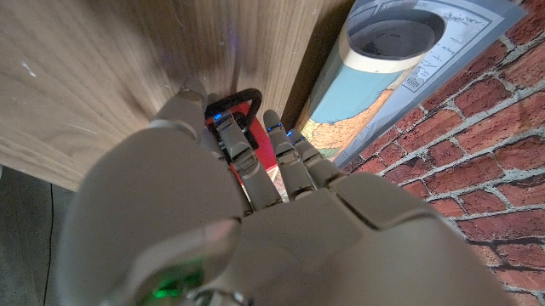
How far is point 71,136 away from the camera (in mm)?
151

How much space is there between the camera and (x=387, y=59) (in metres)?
0.161

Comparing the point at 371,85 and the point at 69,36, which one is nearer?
the point at 69,36

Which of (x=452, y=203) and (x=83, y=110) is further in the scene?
(x=452, y=203)

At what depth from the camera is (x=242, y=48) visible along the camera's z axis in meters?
0.171

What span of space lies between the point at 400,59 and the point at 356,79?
36 mm

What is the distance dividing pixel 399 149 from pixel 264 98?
0.626m

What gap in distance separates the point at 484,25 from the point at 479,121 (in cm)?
31.9

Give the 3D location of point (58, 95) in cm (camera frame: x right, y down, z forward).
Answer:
(-13.9, -3.8, 12.4)

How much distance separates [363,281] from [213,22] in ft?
0.549

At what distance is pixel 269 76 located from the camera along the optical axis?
0.737 ft

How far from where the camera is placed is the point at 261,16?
0.516 ft

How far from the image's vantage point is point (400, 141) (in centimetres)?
65.2

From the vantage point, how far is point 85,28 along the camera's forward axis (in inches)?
4.16

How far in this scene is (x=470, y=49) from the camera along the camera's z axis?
271mm

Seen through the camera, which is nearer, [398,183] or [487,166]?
[487,166]

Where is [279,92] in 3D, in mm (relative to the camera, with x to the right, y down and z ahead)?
(15, -85, 262)
